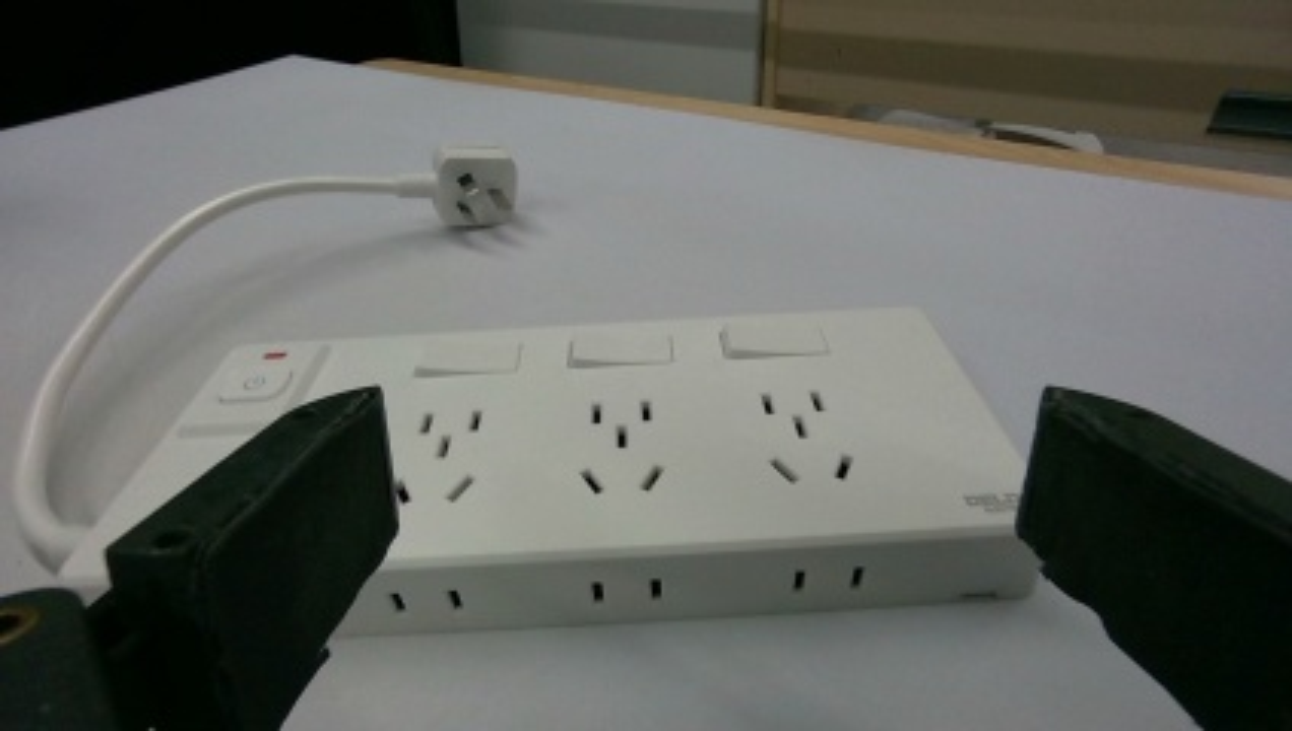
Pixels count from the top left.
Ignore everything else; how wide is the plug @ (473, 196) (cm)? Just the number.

3.4

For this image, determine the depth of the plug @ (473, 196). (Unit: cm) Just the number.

29.9

